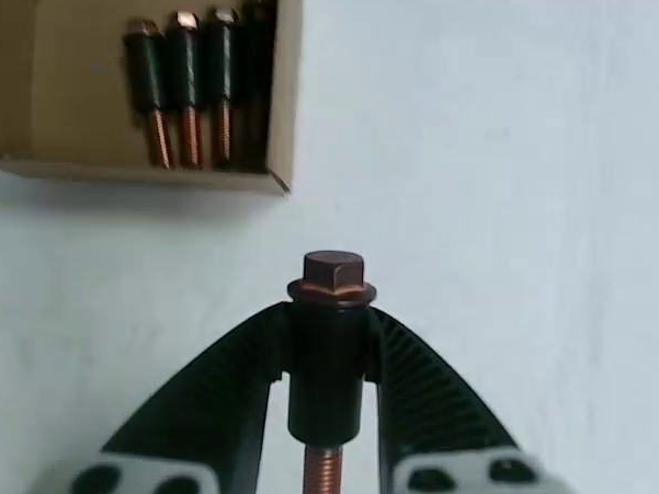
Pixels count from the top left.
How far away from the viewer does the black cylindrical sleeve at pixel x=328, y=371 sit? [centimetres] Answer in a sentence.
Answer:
The black cylindrical sleeve at pixel x=328, y=371 has a depth from the camera of 12.2 cm.
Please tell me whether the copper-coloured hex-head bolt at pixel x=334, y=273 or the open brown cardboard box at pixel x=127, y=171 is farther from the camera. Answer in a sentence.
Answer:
Measured from the camera, the farther of the copper-coloured hex-head bolt at pixel x=334, y=273 and the open brown cardboard box at pixel x=127, y=171 is the open brown cardboard box.
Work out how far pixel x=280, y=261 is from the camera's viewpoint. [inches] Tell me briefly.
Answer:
Pixel x=280, y=261 has a depth from the camera of 10.2 in.
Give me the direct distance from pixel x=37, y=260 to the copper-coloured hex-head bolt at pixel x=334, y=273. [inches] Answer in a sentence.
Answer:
Taking depth into account, pixel x=37, y=260 and the copper-coloured hex-head bolt at pixel x=334, y=273 are 8.6 in apart.
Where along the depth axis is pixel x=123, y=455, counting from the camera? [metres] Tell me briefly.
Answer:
Pixel x=123, y=455 has a depth from the camera of 0.080 m.
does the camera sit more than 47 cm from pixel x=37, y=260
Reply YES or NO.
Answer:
NO
